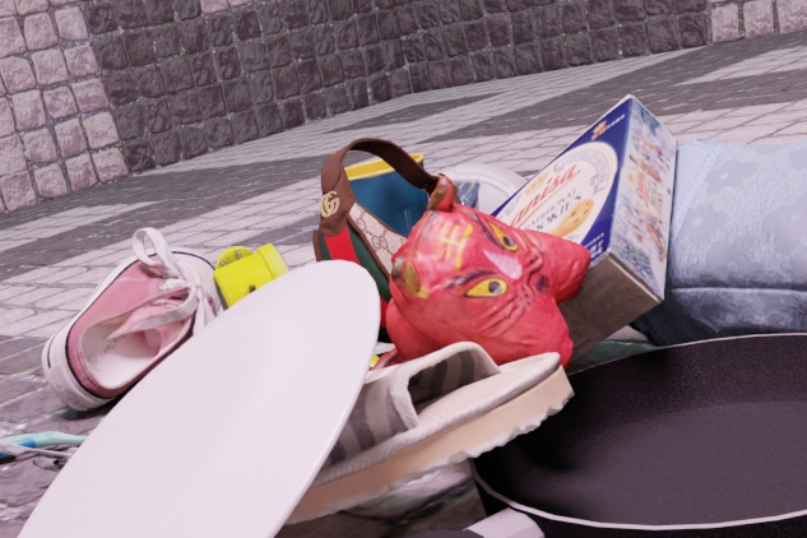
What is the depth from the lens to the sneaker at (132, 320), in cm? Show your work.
Edges: (195, 252), (69, 407)
Real size across the line of sight ≈ 15.7 cm
Size in pixels = sqrt((195 - 69)^2 + (407 - 252)^2) = 200 px
Focal length ≈ 1170 px
Depth = focal length * real size / size in pixels = 1170 * 15.7 / 200 = 91.8 cm
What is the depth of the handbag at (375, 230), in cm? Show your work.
Edges: (391, 141), (342, 260)
Real size across the line of sight ≈ 8.7 cm
Size in pixels = sqrt((391 - 342)^2 + (260 - 141)^2) = 129 px
Depth = focal length * real size / size in pixels = 1170 * 8.7 / 129 = 78.9 cm
